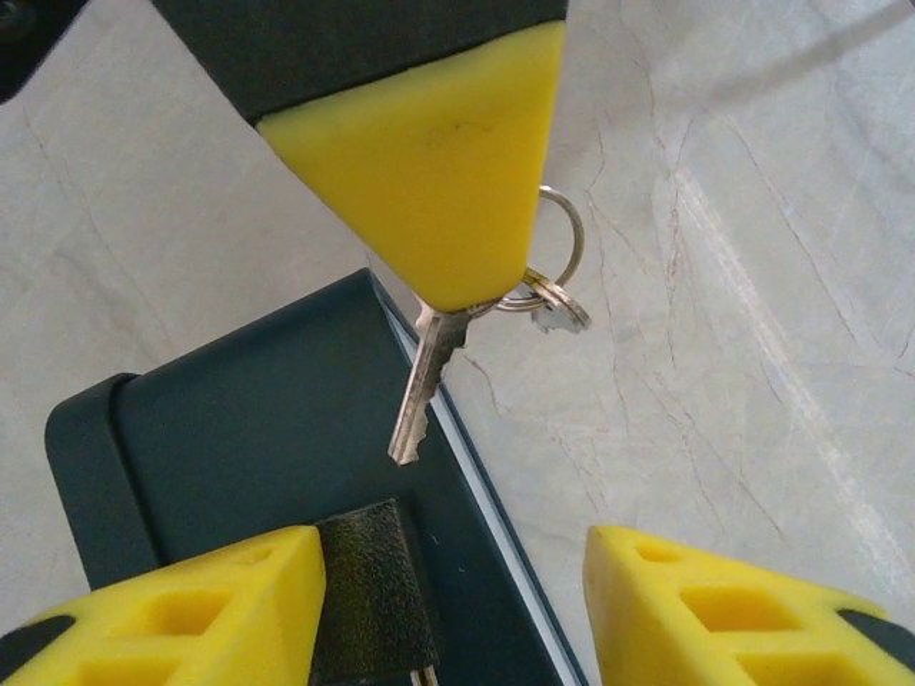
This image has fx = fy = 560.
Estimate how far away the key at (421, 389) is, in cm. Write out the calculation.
Actual size ≈ 2.4 cm
Edge pixels: (393, 459), (453, 312)
Size in pixels = √((453 - 393)² + (459 - 312)²) = 159 px
Distance from the camera = focal length · actual size / size in pixels = 560 · 2.4 / 159 = 8.5 cm
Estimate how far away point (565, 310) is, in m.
0.092
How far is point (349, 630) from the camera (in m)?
0.099
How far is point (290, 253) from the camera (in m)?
0.253
